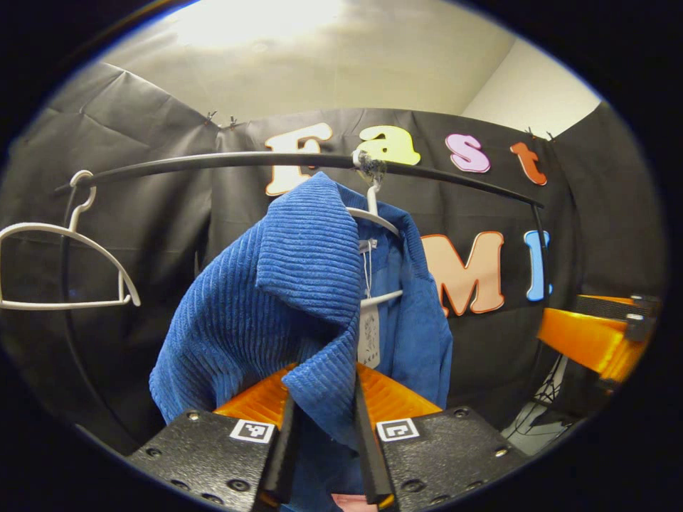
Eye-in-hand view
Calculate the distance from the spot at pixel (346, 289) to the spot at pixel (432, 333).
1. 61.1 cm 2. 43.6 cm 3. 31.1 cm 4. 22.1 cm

4

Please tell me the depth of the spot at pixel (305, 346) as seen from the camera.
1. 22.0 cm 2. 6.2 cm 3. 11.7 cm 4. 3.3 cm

3

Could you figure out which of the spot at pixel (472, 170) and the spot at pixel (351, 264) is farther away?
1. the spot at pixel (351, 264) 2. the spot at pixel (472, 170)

2

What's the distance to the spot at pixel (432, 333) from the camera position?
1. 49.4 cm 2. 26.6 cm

2

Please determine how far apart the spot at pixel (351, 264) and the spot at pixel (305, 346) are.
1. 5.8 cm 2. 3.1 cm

1

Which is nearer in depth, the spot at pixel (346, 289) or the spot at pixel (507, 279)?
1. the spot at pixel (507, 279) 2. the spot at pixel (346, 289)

2

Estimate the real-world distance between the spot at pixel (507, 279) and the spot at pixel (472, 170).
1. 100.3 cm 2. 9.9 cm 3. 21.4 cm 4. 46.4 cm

4

